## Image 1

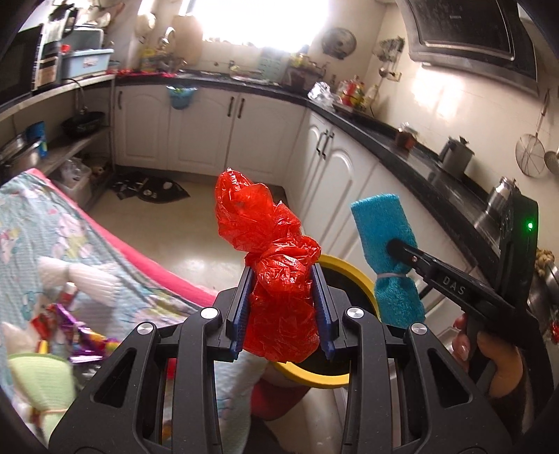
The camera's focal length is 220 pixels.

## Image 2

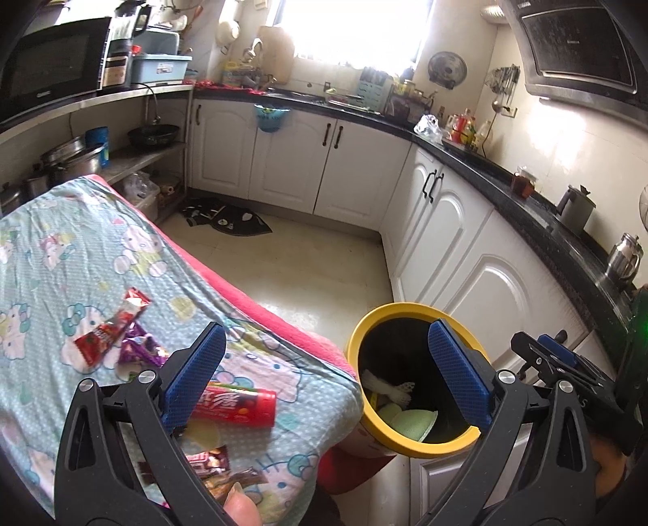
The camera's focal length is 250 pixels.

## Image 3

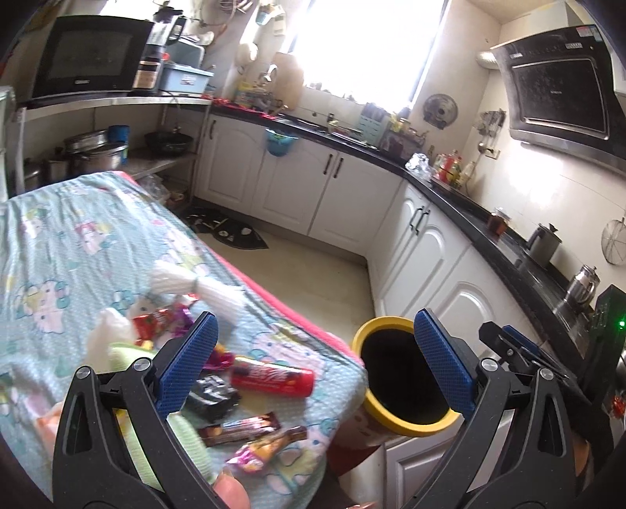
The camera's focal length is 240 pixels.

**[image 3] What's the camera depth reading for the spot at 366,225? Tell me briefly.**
Roughly 150.3 cm.

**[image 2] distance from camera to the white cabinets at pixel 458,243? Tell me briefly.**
64.8 cm or so.

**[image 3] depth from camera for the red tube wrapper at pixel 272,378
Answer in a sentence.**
The camera is 22.4 cm from the red tube wrapper at pixel 272,378.

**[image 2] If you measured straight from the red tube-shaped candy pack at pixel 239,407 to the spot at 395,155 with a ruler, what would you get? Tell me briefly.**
Just about 133.1 cm.

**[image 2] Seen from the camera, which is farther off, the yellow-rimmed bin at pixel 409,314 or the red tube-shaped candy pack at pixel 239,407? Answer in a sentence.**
The yellow-rimmed bin is farther.

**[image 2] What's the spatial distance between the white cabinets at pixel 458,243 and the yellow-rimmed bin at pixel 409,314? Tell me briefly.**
Close to 36.0 cm.

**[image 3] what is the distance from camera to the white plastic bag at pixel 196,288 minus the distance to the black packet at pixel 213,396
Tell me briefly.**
By about 8.2 cm.

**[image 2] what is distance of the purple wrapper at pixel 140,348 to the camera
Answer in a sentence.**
I'd estimate 16.4 cm.

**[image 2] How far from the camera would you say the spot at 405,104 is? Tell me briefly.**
Close to 140.9 cm.

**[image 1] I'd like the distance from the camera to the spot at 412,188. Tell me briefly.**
About 40.4 cm.

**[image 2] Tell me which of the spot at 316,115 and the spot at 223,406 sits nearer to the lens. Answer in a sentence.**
The closer one is the spot at 223,406.

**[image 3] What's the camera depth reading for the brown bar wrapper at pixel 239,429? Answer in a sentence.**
I'd estimate 17.3 cm.

